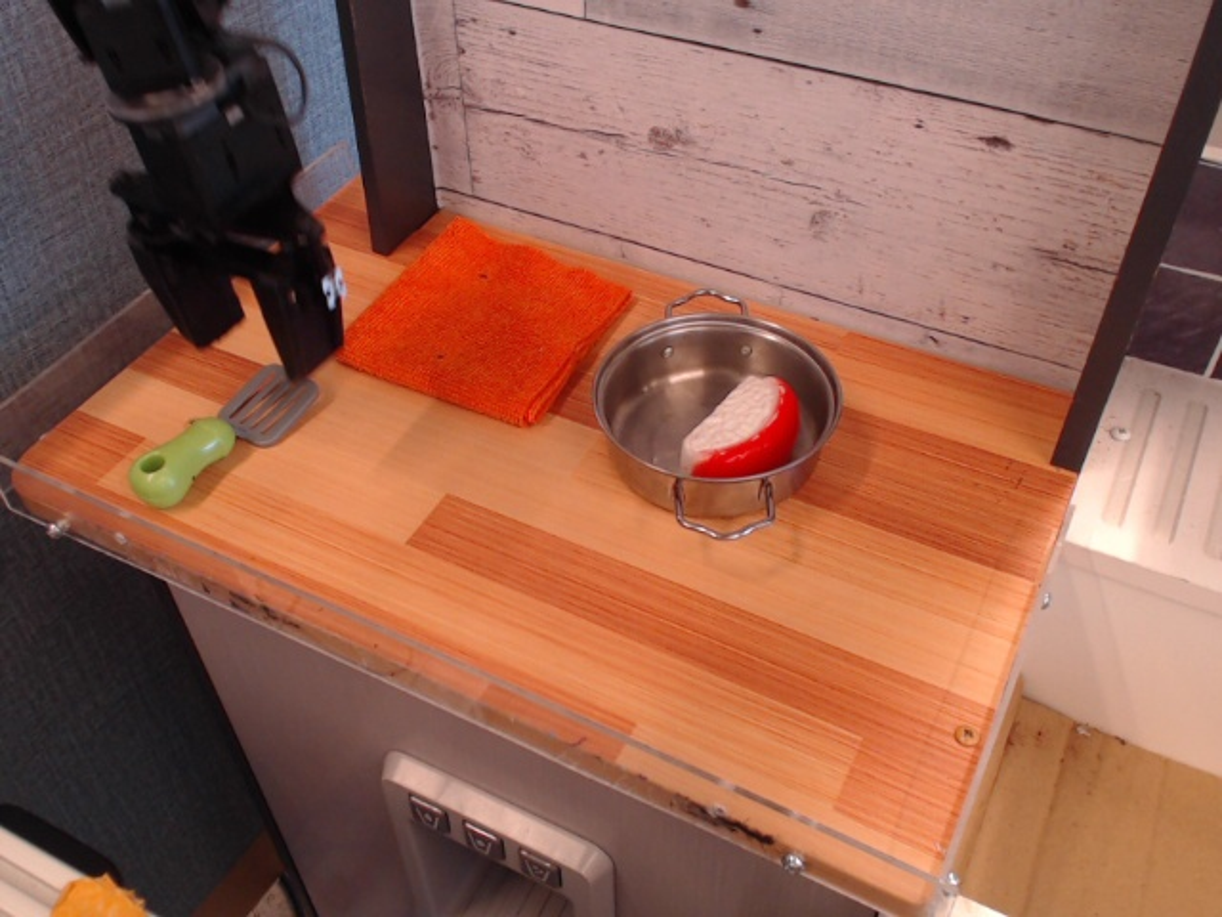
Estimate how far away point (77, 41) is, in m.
0.369
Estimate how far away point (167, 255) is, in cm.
43.6
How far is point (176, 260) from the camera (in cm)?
44.3
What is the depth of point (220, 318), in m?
0.471
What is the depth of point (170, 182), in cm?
40.0
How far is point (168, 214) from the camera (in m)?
0.414
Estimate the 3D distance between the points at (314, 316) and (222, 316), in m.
0.061
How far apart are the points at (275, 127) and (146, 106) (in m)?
0.050
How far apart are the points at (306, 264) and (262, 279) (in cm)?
1.6
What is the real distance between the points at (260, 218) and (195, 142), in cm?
3.3
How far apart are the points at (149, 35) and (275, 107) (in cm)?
5.5
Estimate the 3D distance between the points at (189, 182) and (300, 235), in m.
0.042
